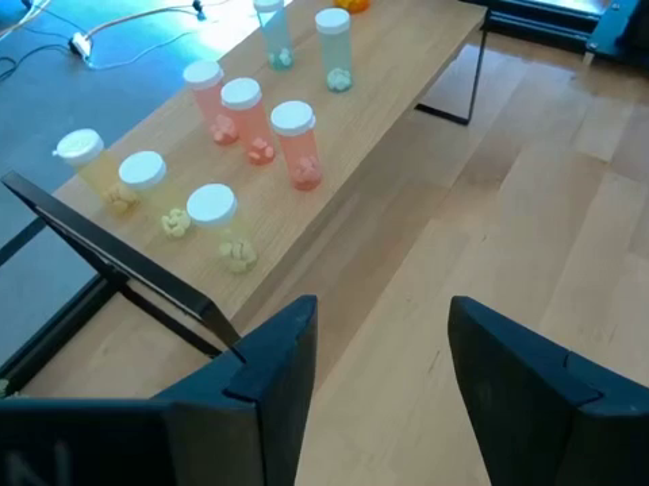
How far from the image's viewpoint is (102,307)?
45.8 cm

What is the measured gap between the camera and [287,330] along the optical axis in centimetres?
8.6

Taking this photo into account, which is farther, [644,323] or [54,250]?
[54,250]

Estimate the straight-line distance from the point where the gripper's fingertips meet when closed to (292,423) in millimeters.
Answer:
34

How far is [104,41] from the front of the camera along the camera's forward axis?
199.6 centimetres

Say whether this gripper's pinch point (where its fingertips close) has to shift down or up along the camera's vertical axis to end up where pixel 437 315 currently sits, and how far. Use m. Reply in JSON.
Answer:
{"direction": "down", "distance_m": 0.048}

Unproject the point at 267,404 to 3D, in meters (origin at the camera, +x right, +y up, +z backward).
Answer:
(-0.009, -0.025, -0.067)

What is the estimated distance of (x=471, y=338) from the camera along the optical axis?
0.091 meters

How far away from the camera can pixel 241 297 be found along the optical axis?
27.8 cm

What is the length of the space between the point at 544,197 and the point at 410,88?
0.680 feet

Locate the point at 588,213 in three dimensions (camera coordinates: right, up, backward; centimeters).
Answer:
(28.3, 3.1, -45.5)

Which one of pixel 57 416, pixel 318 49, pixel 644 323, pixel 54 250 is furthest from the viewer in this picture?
pixel 54 250

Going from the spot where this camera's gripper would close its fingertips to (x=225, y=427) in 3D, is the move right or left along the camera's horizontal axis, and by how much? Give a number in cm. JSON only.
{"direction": "left", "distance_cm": 2.6}

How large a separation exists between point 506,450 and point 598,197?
48.0cm

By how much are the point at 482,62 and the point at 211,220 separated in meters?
0.533

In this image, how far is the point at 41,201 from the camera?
311mm

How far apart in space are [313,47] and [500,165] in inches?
9.99

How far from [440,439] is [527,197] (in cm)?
28.2

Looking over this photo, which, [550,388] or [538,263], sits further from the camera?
[538,263]

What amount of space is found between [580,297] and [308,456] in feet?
0.937

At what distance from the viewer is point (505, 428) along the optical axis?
0.077m

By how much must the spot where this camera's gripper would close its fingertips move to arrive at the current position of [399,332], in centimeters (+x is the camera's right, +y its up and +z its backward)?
(5.5, -6.3, -29.5)

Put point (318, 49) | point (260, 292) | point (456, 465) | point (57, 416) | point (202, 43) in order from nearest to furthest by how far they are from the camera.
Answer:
point (57, 416)
point (260, 292)
point (456, 465)
point (318, 49)
point (202, 43)

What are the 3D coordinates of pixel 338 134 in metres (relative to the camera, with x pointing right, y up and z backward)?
(0.012, 0.089, -0.361)

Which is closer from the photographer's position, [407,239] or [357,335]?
[357,335]

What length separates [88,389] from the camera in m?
0.408

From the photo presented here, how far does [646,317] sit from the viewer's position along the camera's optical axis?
0.381 meters
